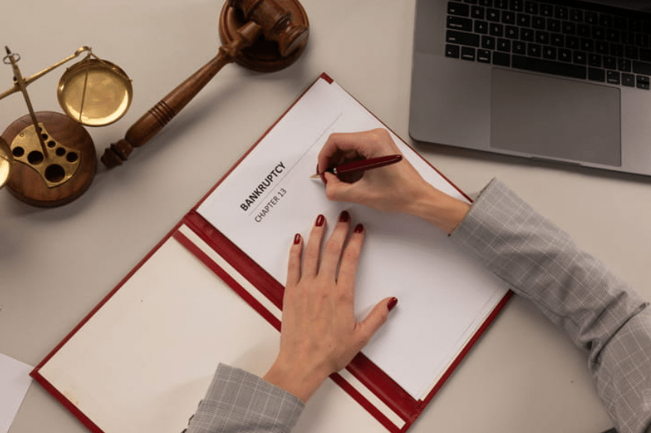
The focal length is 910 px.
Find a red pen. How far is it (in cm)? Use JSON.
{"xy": [362, 165], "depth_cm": 94.3}
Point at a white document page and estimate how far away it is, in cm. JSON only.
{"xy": [387, 245], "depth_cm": 98.8}
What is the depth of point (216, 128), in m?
1.000
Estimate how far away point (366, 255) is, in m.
0.985
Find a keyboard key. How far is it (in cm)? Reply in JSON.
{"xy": [548, 67], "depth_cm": 104.0}
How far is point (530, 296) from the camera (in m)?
0.987
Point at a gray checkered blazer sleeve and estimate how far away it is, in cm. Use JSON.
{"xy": [244, 405], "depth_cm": 91.2}
